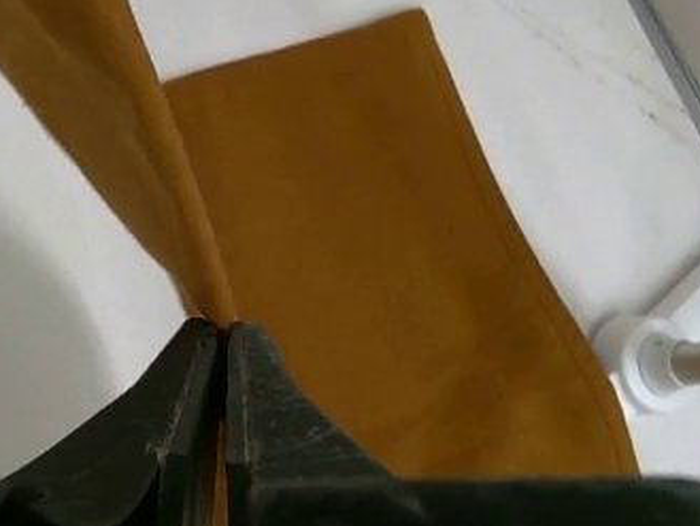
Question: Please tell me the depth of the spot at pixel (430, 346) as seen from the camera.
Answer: ~18.5 inches

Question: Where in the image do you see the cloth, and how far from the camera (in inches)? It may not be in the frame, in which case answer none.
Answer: (105, 107), 5.9 inches

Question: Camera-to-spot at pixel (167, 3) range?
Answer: ~17.6 inches

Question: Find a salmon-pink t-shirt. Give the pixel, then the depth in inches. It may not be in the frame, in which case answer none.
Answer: none

